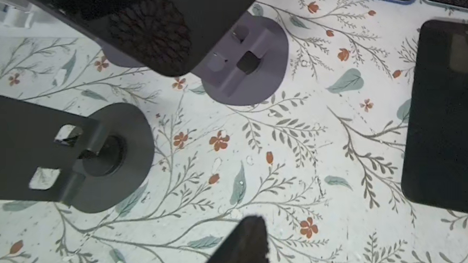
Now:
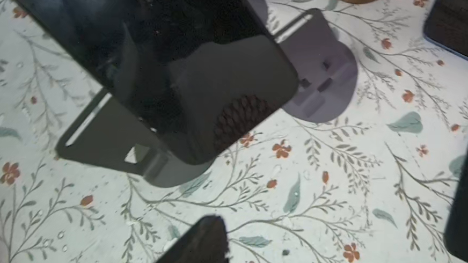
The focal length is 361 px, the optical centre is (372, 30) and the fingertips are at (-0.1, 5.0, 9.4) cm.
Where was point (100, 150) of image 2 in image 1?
out of view
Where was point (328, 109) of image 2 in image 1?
[261, 87]
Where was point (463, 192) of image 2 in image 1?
[414, 136]
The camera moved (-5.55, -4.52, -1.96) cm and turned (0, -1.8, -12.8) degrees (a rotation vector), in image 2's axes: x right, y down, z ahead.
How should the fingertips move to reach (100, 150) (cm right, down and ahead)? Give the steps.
Match in image 1: out of view, so can't triangulate
Estimated depth: about 25.3 cm
Right of the camera: about -19.1 cm
Down from the camera: about 7.9 cm
From the fingertips = (right, down, depth) - fingertips = (-19.1, 7.9, 25.3) - (-0.1, 5.0, 9.4) = (-19.0, 2.9, 15.9) cm
Is that point where the fingertips would close? no
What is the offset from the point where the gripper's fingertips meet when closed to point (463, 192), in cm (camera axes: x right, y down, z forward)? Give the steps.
Match in image 1: (414, 136)
Lens distortion: small
Without the rotation = (414, 136) rotated by (0, 1.8, 12.8) degrees = (401, 144)
Parallax in x = 401 - 463 = -62 px
Pixels from centre = 401 - 372 = 29 px
Depth = (focal length * move right - pixels from centre * move ahead) / parallax = (361 * (-5.55) - 29 * (-1.96)) / (-62) = (-2003.55 - (-56.84)) / (-62) = -1946.71 / (-62) = 31.4 cm
Right of the camera: about 7.9 cm
Down from the camera: about 13.2 cm
From the fingertips = (right, down, depth) - fingertips = (7.9, 13.2, 31.4) - (-0.1, 5.0, 9.4) = (8.0, 8.2, 22.0) cm
Is that point where the fingertips would close? no
